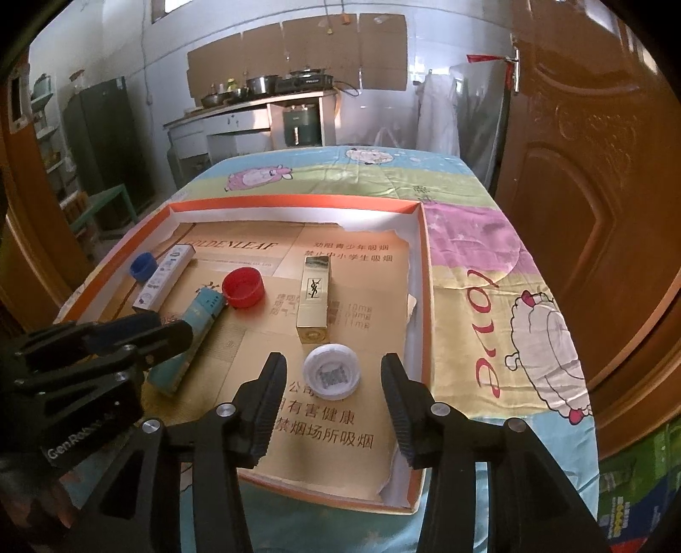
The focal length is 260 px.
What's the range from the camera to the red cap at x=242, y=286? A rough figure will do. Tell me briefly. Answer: Seen from the camera, the red cap at x=242, y=286 lies at a depth of 7 in.
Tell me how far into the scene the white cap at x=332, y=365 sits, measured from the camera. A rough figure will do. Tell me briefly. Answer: From where the picture was taken, the white cap at x=332, y=365 is about 5 in away.
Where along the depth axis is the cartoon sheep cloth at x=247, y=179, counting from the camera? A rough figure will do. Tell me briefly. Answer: Looking through the camera, the cartoon sheep cloth at x=247, y=179 is about 15 in away.
